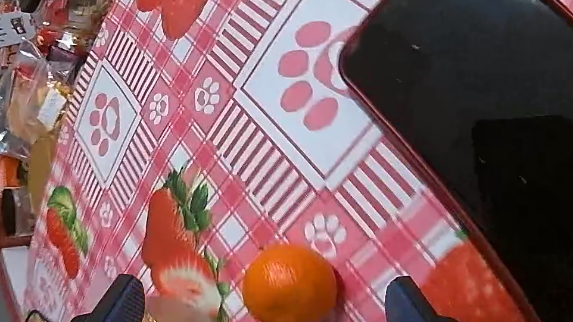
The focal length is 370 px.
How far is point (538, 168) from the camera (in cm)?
9.1
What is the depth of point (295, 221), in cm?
16.2
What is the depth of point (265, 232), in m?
0.172
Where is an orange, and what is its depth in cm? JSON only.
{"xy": [290, 286], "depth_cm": 13.1}
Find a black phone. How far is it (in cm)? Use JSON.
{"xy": [539, 143], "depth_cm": 9.1}
